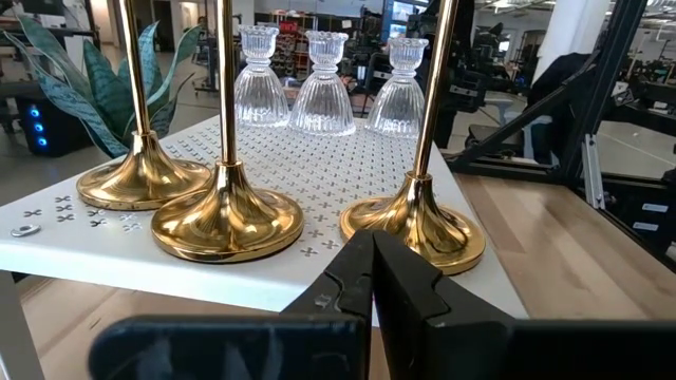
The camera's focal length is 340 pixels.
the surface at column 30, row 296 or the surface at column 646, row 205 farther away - the surface at column 646, row 205
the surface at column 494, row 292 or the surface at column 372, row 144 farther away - the surface at column 372, row 144
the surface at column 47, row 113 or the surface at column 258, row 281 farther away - the surface at column 47, row 113
